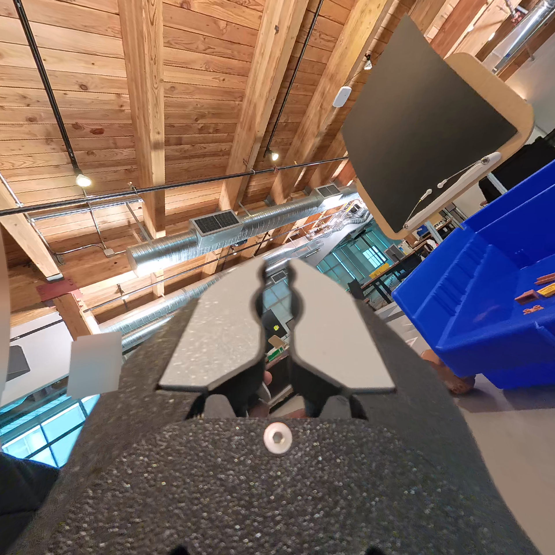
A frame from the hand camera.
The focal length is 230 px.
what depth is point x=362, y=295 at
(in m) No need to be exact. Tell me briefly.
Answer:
3.2 m from the camera.
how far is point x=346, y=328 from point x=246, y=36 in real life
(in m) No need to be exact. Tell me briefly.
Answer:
About 3.2 m, straight-line.
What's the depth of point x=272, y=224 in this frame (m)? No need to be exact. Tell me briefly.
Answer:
It's about 4.2 m away.
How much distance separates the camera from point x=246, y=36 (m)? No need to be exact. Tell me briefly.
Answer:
2.3 m.
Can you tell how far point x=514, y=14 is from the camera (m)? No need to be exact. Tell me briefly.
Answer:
About 3.9 m.
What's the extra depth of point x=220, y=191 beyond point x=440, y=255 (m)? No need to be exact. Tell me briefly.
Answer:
Roughly 3.6 m farther from the camera.
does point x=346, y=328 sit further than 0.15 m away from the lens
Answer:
No.
